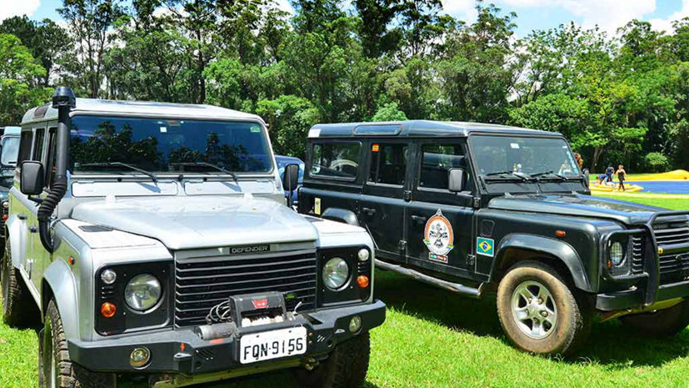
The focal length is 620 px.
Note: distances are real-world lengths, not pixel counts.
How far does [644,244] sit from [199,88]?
46.1m

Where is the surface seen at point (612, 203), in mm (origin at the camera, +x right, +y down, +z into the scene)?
(2682, 93, 6249)

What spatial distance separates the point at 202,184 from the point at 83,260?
5.61 feet

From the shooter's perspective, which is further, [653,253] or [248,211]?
[653,253]

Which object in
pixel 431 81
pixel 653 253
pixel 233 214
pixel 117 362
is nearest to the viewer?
pixel 117 362

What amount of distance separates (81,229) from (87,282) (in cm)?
61

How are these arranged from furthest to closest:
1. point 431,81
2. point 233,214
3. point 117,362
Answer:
point 431,81, point 233,214, point 117,362

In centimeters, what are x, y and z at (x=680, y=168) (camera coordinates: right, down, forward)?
(3206, -246, 5988)

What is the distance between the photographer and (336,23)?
142 ft

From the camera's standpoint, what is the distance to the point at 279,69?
41.9m

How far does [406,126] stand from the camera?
7.33m

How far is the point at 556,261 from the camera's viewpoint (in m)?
5.65

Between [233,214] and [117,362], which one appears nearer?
[117,362]

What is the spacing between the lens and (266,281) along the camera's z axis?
3632mm

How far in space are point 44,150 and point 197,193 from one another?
1317 mm

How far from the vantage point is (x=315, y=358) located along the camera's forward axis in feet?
12.5

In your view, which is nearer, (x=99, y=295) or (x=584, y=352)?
(x=99, y=295)

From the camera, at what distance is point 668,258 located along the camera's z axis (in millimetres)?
5540

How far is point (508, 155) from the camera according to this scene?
676cm

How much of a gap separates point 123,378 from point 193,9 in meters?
50.4

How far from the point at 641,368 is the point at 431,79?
137 ft

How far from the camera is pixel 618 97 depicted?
53111 millimetres

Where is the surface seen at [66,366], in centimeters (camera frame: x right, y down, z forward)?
(-153, 95, 336)
